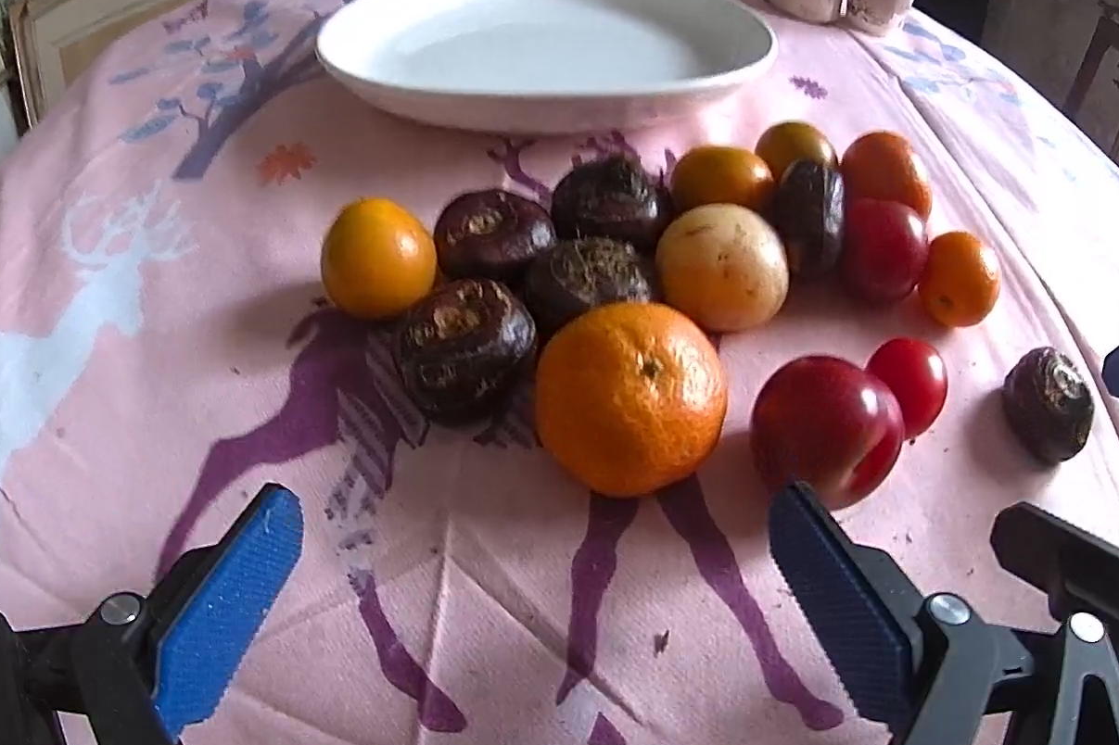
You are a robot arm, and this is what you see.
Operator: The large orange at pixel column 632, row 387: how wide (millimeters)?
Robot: About 45 millimetres
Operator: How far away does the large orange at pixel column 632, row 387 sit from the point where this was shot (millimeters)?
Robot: About 120 millimetres
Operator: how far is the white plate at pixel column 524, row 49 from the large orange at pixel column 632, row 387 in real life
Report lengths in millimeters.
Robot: About 265 millimetres
